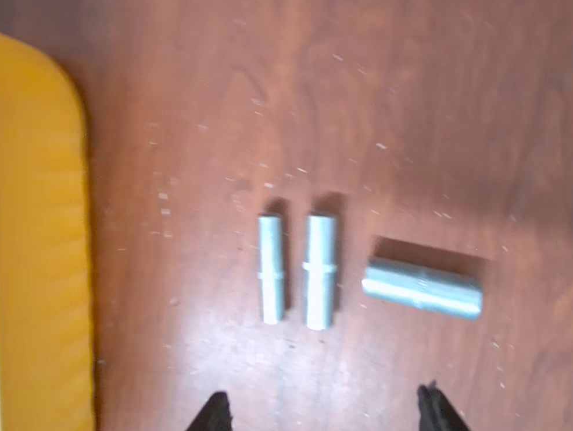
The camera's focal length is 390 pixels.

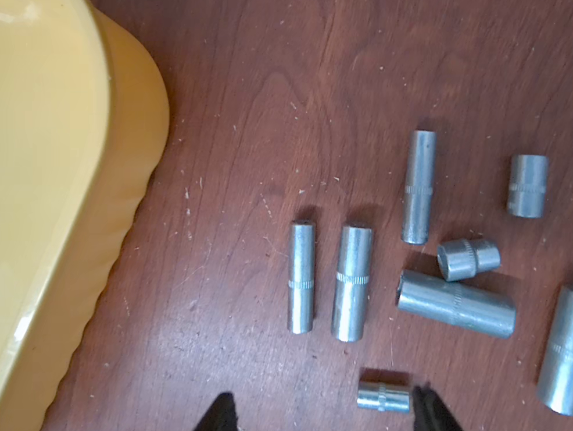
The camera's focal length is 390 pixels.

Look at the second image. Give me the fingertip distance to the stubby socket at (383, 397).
8.6 cm away.
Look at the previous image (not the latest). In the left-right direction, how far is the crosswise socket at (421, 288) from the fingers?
Maybe 3.5 cm to the right.
